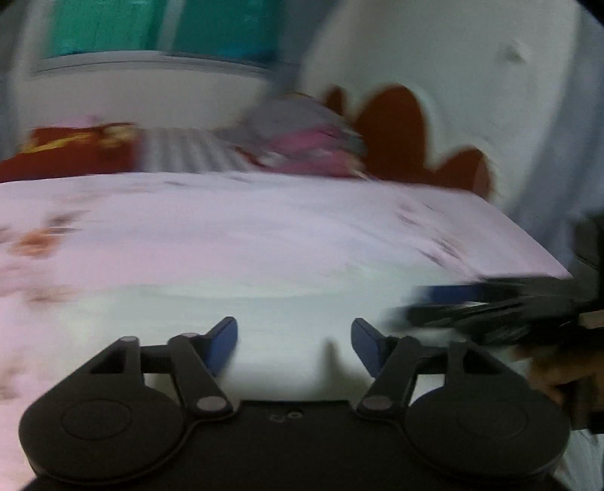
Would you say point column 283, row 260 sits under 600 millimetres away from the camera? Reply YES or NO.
YES.
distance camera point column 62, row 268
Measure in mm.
180 millimetres or so.
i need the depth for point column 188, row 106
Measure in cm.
145.5 centimetres from the camera.
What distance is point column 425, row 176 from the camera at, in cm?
The camera is 122.5 centimetres from point column 425, row 176.
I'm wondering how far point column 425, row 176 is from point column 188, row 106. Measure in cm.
I'd say 141.4 centimetres.
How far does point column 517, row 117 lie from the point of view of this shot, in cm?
It's 81.2 centimetres away.
